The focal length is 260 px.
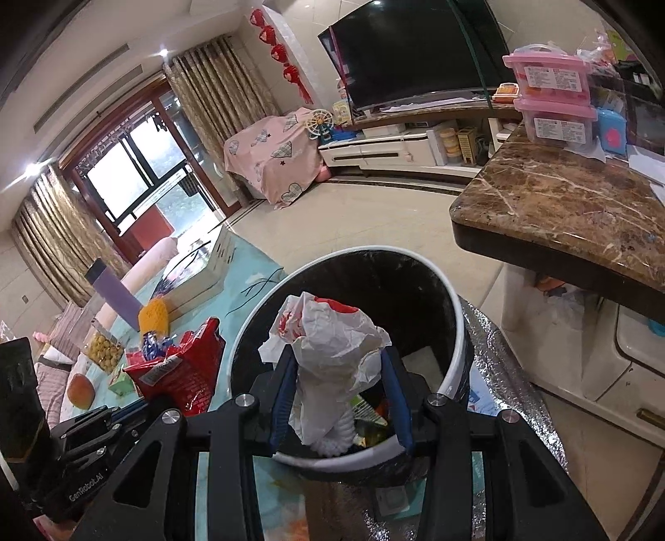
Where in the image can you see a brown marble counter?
(574, 208)

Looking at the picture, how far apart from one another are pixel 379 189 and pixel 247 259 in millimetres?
1178

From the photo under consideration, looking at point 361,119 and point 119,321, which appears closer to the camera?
point 119,321

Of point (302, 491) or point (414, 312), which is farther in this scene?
point (414, 312)

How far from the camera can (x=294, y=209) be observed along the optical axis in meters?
1.73

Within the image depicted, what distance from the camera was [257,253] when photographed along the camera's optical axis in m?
0.41

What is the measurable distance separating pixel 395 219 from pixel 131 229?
3211 millimetres

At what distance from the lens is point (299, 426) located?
117mm

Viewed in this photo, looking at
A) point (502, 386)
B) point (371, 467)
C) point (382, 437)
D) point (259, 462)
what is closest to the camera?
point (371, 467)

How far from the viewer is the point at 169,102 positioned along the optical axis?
5.590 ft

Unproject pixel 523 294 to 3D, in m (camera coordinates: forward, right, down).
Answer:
(0.401, 0.363, 0.017)

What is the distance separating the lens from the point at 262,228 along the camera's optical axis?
1765mm

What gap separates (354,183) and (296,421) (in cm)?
165.4

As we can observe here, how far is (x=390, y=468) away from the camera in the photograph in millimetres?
113

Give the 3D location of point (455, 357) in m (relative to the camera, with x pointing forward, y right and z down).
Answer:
(0.118, 0.061, 0.037)

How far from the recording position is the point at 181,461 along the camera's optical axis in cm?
5.0

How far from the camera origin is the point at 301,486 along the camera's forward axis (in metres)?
0.13

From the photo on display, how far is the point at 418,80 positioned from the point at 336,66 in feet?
2.10
